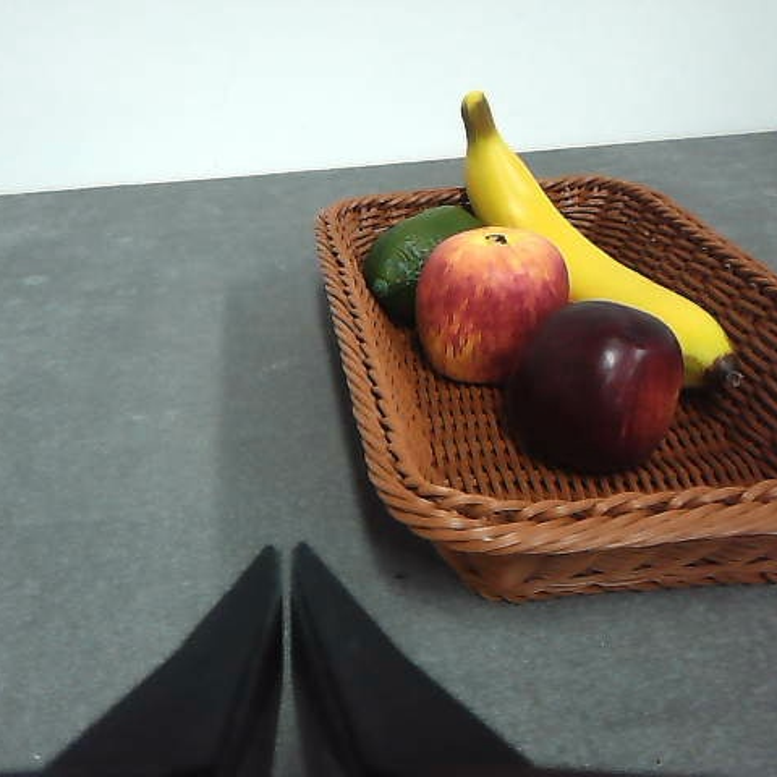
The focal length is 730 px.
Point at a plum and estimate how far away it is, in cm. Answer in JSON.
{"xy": [594, 384], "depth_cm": 26.5}
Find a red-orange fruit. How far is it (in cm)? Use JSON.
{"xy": [489, 301], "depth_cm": 31.8}
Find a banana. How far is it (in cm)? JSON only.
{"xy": [575, 243], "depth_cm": 37.8}
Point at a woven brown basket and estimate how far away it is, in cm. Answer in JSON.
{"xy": [518, 518], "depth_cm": 20.9}
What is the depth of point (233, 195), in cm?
66.7
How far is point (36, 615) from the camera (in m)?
0.267
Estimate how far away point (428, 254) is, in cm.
37.8
